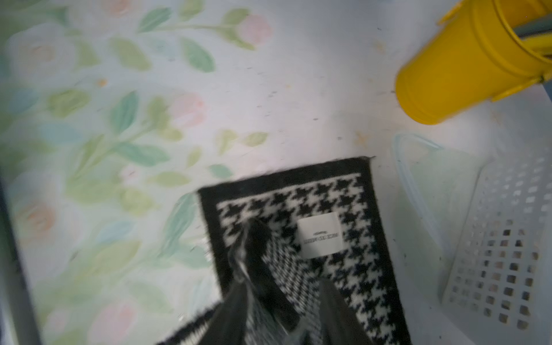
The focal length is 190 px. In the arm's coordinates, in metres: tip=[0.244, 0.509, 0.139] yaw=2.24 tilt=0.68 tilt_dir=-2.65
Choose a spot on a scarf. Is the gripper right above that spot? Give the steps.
Scarf: at (343, 191)
Spot straight below the gripper: (262, 249)
Gap right in the image ≈ 0.097 m
Gap up in the image ≈ 0.063 m
Image right, in the arm's axes = (cos(yaw), sin(yaw)) = (cos(2.24), sin(2.24)) = (-0.620, 0.784)
Image up, in the arm's axes = (-sin(yaw), cos(yaw)) = (-0.784, -0.620)
Move = gap right × image right + gap up × image up = 0.097 × (-0.620, 0.784) + 0.063 × (-0.784, -0.620) = (-0.110, 0.037) m
Goal = tip + move = (0.244, 0.509) + (-0.110, 0.037) = (0.134, 0.546) m
Distance to move = √((-0.110)² + 0.037²) = 0.116 m
Lined up (within 0.02 m)? 0.116 ≥ 0.02, so no
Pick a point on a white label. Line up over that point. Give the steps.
White label: at (321, 235)
Spot straight below the gripper: (262, 249)
Gap right in the image ≈ 0.065 m
Gap up in the image ≈ 0.015 m
Image right, in the arm's axes = (cos(yaw), sin(yaw)) = (cos(2.24), sin(2.24)) = (-0.620, 0.784)
Image up, in the arm's axes = (-sin(yaw), cos(yaw)) = (-0.784, -0.620)
Move = gap right × image right + gap up × image up = 0.065 × (-0.620, 0.784) + 0.015 × (-0.784, -0.620) = (-0.052, 0.042) m
Goal = tip + move = (0.244, 0.509) + (-0.052, 0.042) = (0.192, 0.551) m
Distance to move = √((-0.052)² + 0.042²) = 0.067 m
Already lined up (within 0.02 m)? 0.067 ≥ 0.02, so no
